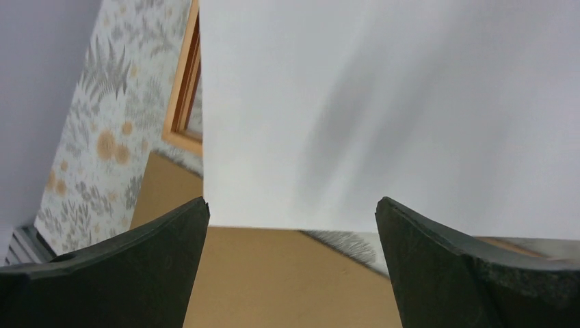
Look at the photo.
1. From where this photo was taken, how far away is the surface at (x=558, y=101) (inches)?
8.3
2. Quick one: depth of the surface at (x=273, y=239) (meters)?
0.310
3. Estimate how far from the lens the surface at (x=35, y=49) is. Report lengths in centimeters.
45.5
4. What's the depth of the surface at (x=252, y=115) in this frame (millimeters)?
326
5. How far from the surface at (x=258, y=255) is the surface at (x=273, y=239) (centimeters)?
2.7
